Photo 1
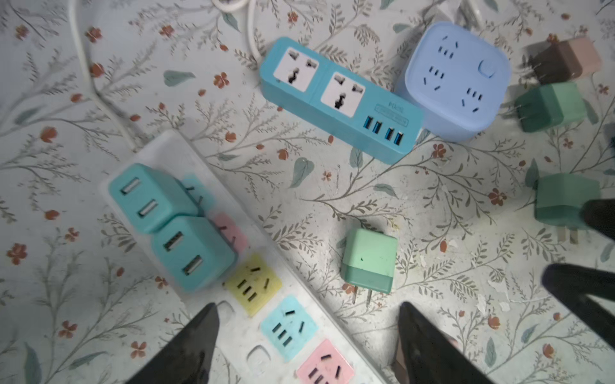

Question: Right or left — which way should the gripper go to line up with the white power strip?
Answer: left

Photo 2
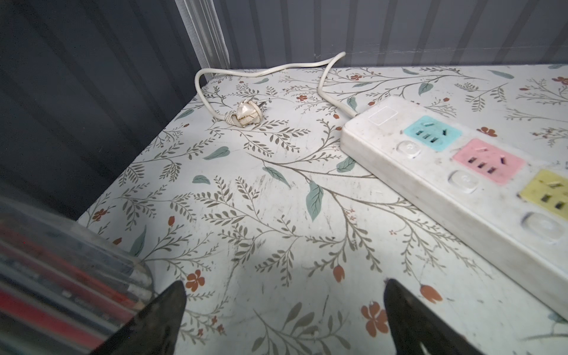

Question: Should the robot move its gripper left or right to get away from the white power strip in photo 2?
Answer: left

